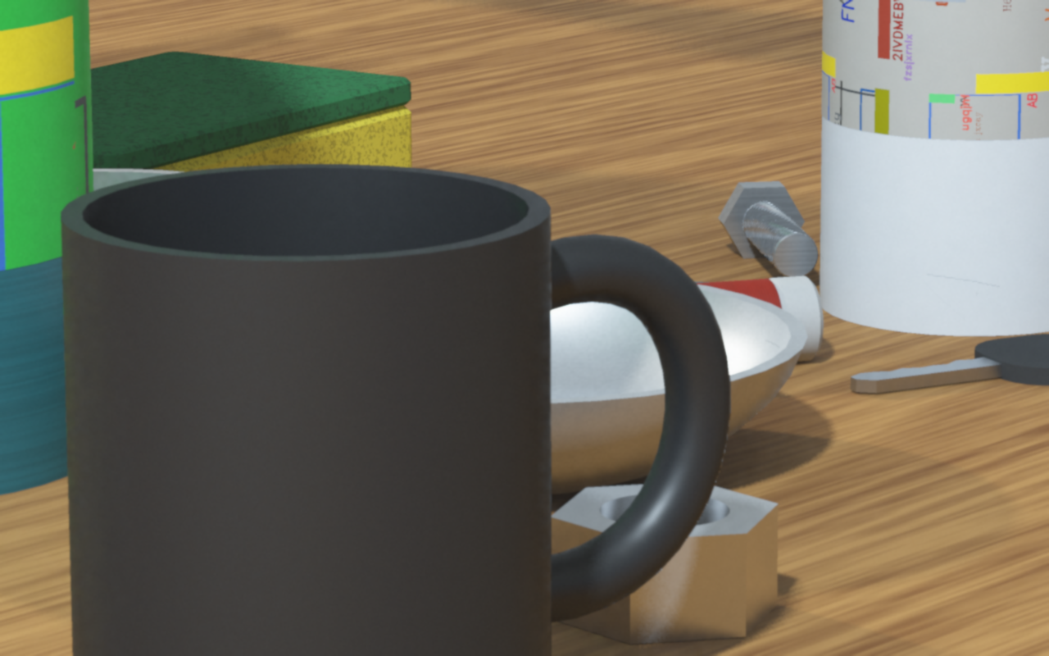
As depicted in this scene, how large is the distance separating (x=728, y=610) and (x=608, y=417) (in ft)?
0.214

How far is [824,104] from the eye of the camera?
919 millimetres

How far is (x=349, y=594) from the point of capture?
23.74 inches

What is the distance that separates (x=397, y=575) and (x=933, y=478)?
0.691 feet

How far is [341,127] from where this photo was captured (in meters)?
1.013

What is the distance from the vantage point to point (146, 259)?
59.9 centimetres

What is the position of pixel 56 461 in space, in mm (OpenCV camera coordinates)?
(-83, 24, 795)

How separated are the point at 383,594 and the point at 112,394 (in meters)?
0.046

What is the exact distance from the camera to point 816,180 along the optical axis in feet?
3.487

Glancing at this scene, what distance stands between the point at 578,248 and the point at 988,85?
26.2 cm

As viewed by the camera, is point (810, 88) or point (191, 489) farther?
point (810, 88)

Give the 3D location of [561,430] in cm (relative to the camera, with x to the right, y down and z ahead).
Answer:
(0.6, 1.7, 75.4)

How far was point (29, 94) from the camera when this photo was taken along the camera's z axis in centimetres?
77.6

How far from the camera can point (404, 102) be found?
3.385 ft

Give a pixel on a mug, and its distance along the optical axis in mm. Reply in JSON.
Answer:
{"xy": [351, 414], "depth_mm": 598}

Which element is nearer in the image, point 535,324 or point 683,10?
point 535,324

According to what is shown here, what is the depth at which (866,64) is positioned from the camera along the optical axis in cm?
90.1

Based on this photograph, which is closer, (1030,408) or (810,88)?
(1030,408)
